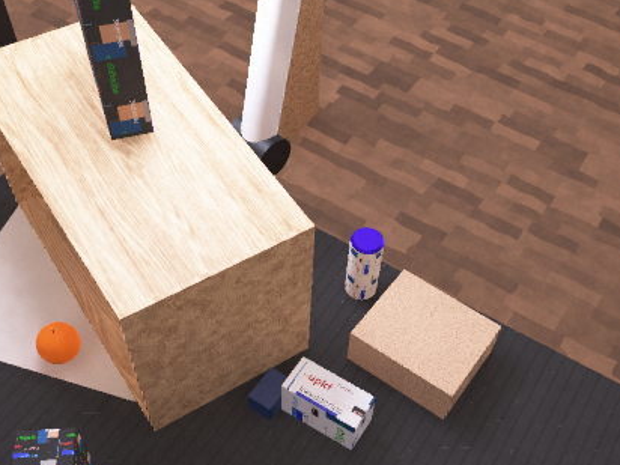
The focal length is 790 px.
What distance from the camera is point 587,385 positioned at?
1.226m

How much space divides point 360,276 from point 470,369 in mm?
234

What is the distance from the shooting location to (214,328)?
3.456 feet

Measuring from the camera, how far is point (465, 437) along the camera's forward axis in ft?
3.821

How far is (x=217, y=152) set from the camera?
3.592 feet

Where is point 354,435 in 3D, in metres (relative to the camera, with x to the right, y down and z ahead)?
(0.064, 0.291, 1.108)

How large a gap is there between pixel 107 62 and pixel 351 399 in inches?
21.68

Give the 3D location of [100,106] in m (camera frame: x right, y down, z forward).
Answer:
(-0.291, -0.173, 1.143)

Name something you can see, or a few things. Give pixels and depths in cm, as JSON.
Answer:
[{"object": "block", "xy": [267, 395], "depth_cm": 116.0}]

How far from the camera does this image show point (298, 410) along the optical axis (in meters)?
1.152

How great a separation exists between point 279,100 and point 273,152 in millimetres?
86

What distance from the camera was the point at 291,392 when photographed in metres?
1.123

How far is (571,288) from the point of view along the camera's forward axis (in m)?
2.501

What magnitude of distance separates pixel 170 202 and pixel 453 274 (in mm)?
1626

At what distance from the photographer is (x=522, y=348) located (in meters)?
1.267
